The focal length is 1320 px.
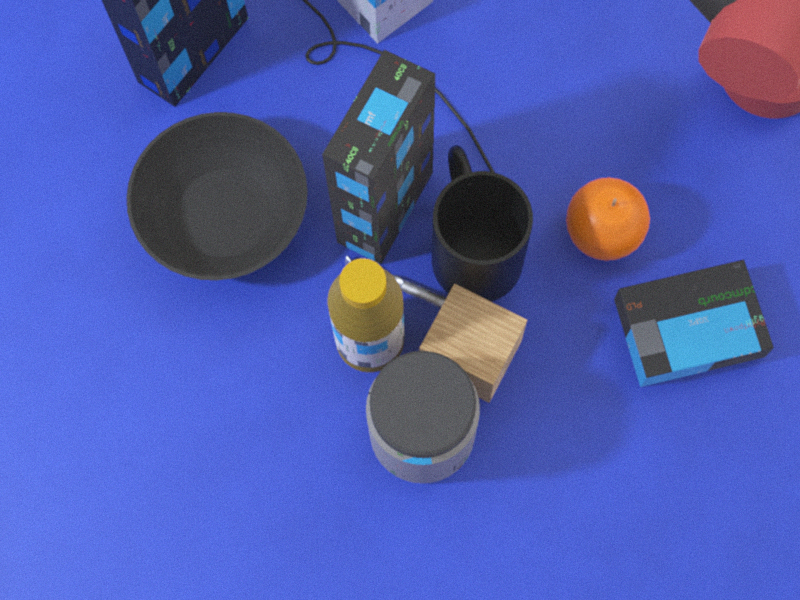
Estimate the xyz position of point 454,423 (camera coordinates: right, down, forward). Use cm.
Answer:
(3.5, 8.0, 85.6)

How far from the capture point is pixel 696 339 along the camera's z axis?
0.94 meters

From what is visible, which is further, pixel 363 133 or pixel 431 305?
pixel 431 305

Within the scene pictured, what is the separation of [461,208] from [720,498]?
27.9 cm

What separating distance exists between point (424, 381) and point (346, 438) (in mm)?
115

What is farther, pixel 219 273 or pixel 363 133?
pixel 219 273

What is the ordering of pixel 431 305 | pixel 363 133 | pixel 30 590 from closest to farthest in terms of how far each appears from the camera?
pixel 363 133 → pixel 30 590 → pixel 431 305

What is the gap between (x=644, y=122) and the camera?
1027mm

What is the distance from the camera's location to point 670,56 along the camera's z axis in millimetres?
1044

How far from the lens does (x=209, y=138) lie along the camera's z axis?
1002 mm

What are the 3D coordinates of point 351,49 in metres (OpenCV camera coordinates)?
(-0.039, -0.199, 1.049)

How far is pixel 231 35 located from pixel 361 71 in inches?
4.24

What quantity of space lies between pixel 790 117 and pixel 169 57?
47.9cm

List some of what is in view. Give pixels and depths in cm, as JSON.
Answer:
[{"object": "box", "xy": [381, 156], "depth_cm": 84.0}, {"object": "mug", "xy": [479, 230], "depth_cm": 99.7}]

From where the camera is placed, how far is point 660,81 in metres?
1.04

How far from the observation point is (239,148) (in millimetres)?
1006

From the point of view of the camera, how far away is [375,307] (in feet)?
2.82

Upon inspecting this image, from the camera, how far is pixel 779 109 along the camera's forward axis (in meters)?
1.01
